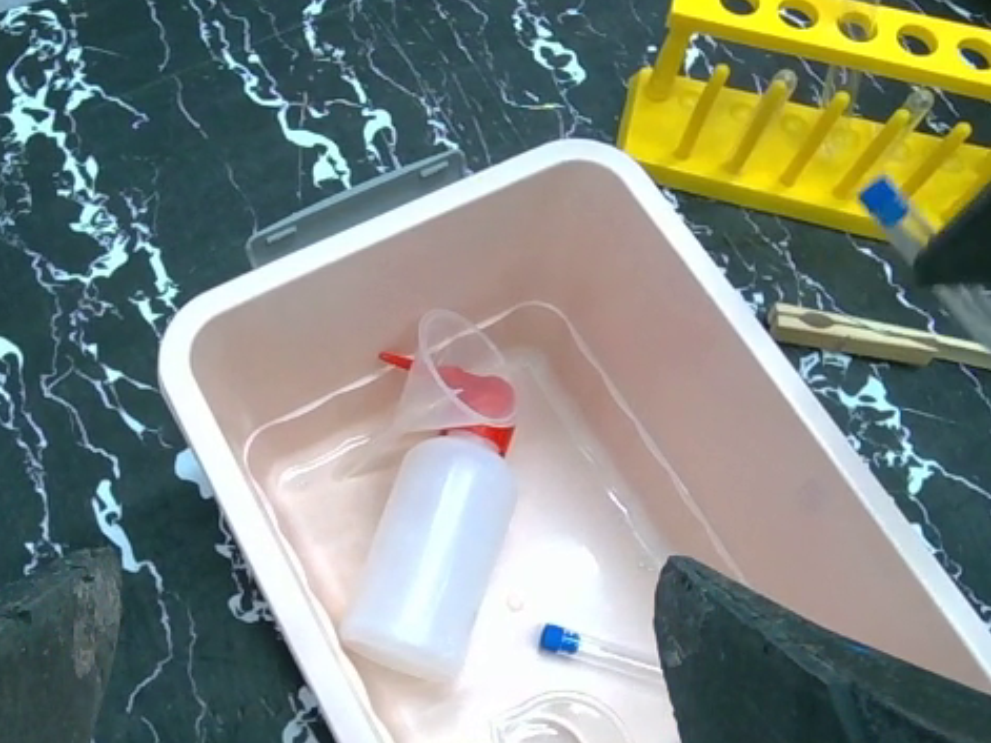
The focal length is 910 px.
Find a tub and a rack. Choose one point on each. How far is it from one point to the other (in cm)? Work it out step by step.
Tub: at (228, 379), depth ≈ 38.2 cm
Rack: at (901, 43), depth ≈ 49.1 cm
Difference across the image ≈ 39.6 cm
Depth difference = 49.1 − 38.2 = 10.9 cm
Distance = √(difference across the image² + depth difference²) = √(39.6² + 10.9²) = 41.1 cm
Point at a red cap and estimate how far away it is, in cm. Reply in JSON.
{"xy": [489, 436], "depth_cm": 44.3}
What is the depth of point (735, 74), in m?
0.582
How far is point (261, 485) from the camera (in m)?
0.464
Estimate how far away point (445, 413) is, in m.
0.437
